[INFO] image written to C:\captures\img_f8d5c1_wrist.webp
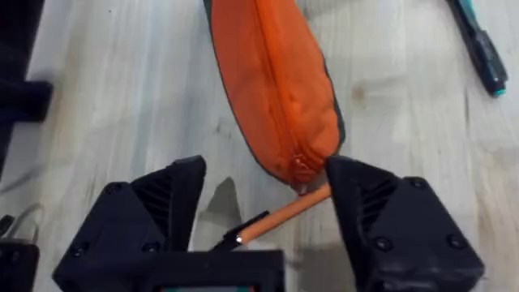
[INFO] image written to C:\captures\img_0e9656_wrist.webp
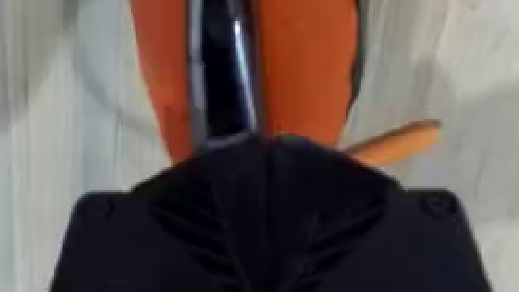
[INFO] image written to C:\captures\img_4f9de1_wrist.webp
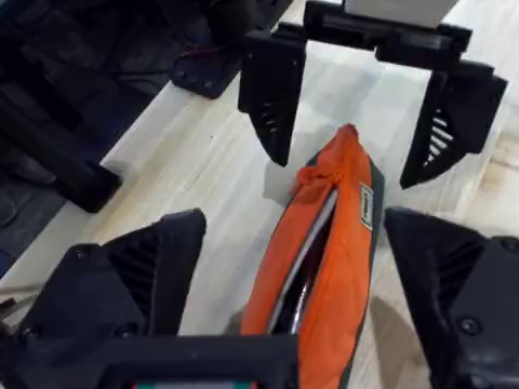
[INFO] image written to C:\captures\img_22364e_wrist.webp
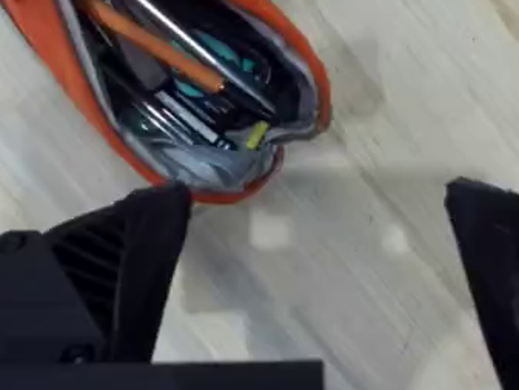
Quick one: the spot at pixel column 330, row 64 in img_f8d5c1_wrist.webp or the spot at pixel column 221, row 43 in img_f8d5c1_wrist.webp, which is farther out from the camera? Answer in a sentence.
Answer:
Between the spot at pixel column 221, row 43 in img_f8d5c1_wrist.webp and the spot at pixel column 330, row 64 in img_f8d5c1_wrist.webp, the greater distance from the camera belongs to the spot at pixel column 330, row 64 in img_f8d5c1_wrist.webp.
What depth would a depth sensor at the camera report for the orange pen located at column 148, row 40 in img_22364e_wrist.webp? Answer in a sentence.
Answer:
Relative to the camera, the orange pen located at column 148, row 40 in img_22364e_wrist.webp sits at a depth of 0.314 m.
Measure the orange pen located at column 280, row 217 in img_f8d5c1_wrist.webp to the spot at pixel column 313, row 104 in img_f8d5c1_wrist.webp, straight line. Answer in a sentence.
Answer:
The Euclidean distance from the orange pen located at column 280, row 217 in img_f8d5c1_wrist.webp to the spot at pixel column 313, row 104 in img_f8d5c1_wrist.webp measures 0.103 m.
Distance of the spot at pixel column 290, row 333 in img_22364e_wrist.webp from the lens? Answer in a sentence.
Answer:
The spot at pixel column 290, row 333 in img_22364e_wrist.webp has a depth from the camera of 0.370 m.
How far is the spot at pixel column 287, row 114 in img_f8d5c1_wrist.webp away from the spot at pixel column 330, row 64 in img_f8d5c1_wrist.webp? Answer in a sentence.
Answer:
The actual distance between the spot at pixel column 287, row 114 in img_f8d5c1_wrist.webp and the spot at pixel column 330, row 64 in img_f8d5c1_wrist.webp is close to 0.119 m.
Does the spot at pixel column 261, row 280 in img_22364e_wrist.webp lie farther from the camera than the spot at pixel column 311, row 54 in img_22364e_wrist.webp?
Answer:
yes
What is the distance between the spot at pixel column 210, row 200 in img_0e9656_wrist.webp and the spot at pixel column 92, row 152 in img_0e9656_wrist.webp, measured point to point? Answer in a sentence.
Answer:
Measured in 3D, the distance from the spot at pixel column 210, row 200 in img_0e9656_wrist.webp to the spot at pixel column 92, row 152 in img_0e9656_wrist.webp is 0.199 m.
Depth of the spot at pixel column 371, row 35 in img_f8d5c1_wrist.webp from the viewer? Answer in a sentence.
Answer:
In camera coordinates, the spot at pixel column 371, row 35 in img_f8d5c1_wrist.webp has a depth of 0.270 m.
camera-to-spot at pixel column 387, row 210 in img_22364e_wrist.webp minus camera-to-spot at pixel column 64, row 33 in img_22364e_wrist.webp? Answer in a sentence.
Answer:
From the viewpoint, the spot at pixel column 387, row 210 in img_22364e_wrist.webp is farther than the spot at pixel column 64, row 33 in img_22364e_wrist.webp by approximately 0.080 m.
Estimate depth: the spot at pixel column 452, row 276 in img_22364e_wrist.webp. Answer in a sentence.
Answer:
The spot at pixel column 452, row 276 in img_22364e_wrist.webp is at a depth of 0.364 m.
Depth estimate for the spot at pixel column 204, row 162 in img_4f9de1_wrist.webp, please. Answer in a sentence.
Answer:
From where the picture was taken, the spot at pixel column 204, row 162 in img_4f9de1_wrist.webp is about 0.419 m away.
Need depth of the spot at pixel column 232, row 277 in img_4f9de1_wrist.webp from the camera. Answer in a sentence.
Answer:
The scene depth at the spot at pixel column 232, row 277 in img_4f9de1_wrist.webp is 0.357 m.
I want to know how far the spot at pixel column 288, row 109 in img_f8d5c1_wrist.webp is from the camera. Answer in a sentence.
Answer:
Relative to the camera, the spot at pixel column 288, row 109 in img_f8d5c1_wrist.webp sits at a depth of 0.177 m.
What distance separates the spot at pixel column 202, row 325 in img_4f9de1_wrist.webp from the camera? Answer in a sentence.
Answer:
Seen from the camera, the spot at pixel column 202, row 325 in img_4f9de1_wrist.webp lies at a depth of 0.343 m.
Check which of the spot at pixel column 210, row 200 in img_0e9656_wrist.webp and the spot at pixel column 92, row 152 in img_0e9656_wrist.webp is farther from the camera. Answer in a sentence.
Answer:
In terms of distance to the camera, between the spot at pixel column 210, row 200 in img_0e9656_wrist.webp and the spot at pixel column 92, row 152 in img_0e9656_wrist.webp the larger belongs to the spot at pixel column 92, row 152 in img_0e9656_wrist.webp.
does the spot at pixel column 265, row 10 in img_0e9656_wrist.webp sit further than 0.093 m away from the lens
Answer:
yes
